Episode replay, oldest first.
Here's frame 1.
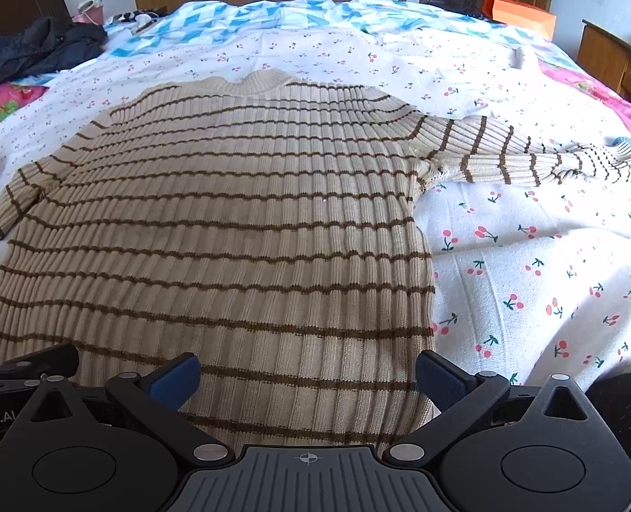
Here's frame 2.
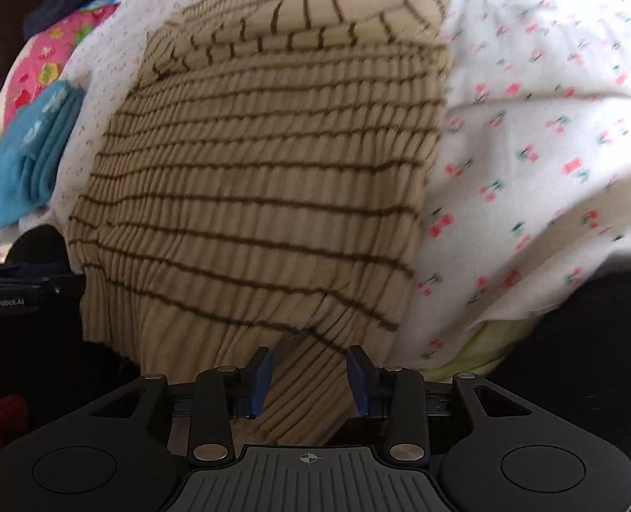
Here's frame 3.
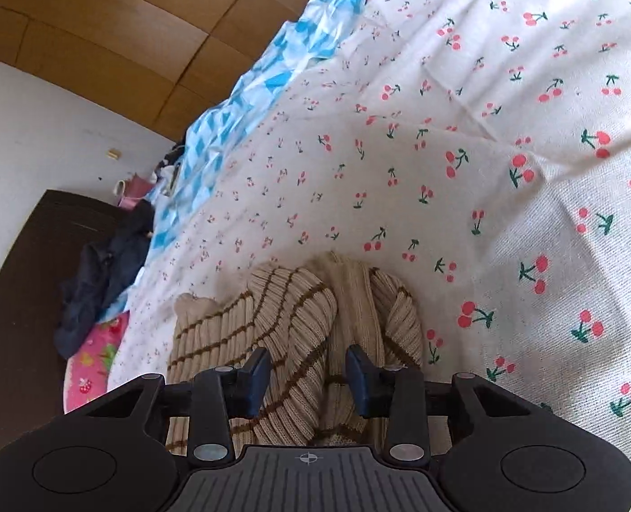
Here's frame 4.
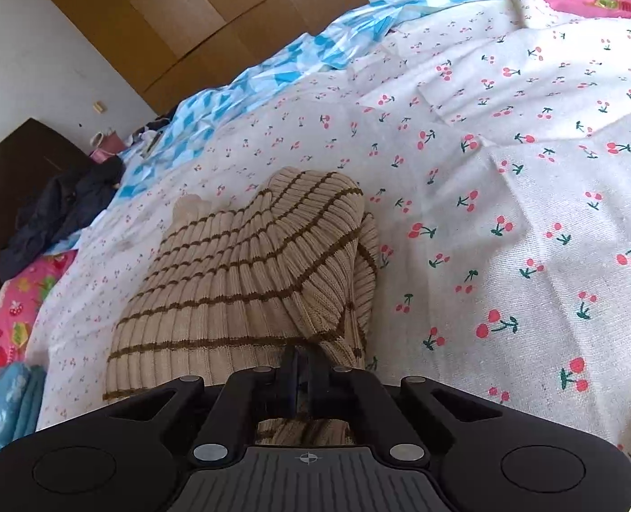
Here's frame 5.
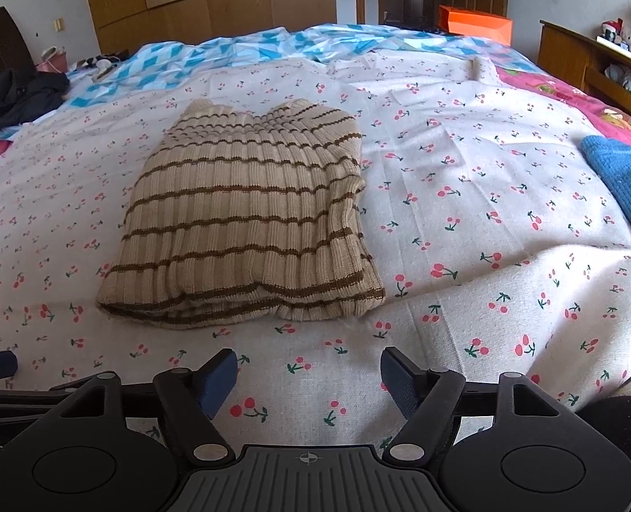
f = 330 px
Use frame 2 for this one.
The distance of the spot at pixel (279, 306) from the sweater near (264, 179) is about 3.4 inches.
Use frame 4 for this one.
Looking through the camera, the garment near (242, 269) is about 7.7 inches away.
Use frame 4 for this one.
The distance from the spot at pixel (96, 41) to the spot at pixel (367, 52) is 91.6 inches.
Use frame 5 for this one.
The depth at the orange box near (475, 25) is 34.2 inches.
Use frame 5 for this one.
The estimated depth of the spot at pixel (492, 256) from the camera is 8.1 inches.
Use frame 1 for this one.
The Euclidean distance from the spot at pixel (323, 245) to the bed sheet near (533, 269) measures 5.4 inches.
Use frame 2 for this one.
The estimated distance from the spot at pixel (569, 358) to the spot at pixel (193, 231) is 10.0 inches.
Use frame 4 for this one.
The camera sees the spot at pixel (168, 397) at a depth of 3.0 inches.
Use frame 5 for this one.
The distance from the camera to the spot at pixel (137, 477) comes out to 1.7 inches.
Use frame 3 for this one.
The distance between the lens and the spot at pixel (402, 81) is 9.7 inches.
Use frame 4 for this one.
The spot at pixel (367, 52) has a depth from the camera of 18.6 inches.
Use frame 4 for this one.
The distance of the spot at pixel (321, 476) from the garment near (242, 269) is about 6.1 inches.
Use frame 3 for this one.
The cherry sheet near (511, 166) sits 4.6 inches from the camera.
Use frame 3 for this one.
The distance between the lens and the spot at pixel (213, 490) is 1.7 inches.
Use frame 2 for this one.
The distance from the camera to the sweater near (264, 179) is 8.7 inches.
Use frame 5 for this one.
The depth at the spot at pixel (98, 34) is 63.1 inches.
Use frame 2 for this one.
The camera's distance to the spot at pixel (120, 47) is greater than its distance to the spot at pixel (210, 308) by 8.7 inches.
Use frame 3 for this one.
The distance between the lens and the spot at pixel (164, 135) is 85.9 inches.
